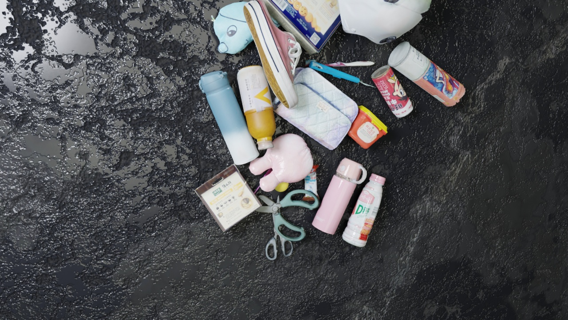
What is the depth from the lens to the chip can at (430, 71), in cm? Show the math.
Edge pixels: (393, 50), (460, 100)
Real span parallel to the image plane ≈ 21.9 cm
Span in the image = √((460 − 393)² + (100 − 50)²) = 84 px
Focal length ≈ 410 px
Depth = focal length × real span / span in the image = 410 × 21.9 / 84 = 106.9 cm
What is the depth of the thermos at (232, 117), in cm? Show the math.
Edge pixels: (210, 72), (246, 163)
Real span parallel to the image plane ≈ 22.8 cm
Span in the image = √((246 − 210)² + (163 − 72)²) = 98 px
Depth = focal length × real span / span in the image = 410 × 22.8 / 98 = 95.4 cm
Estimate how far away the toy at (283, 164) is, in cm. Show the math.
Edge pixels: (252, 173), (303, 139)
Real span parallel to the image plane ≈ 15.2 cm
Span in the image = √((303 − 252)² + (173 − 139)²) = 61 px
Depth = focal length × real span / span in the image = 410 × 15.2 / 61 = 102.2 cm
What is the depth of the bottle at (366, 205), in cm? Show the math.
Edge pixels: (378, 175), (352, 244)
Real span parallel to the image plane ≈ 20.1 cm
Span in the image = √((378 − 352)² + (244 − 175)²) = 74 px
Depth = focal length × real span / span in the image = 410 × 20.1 / 74 = 111.4 cm
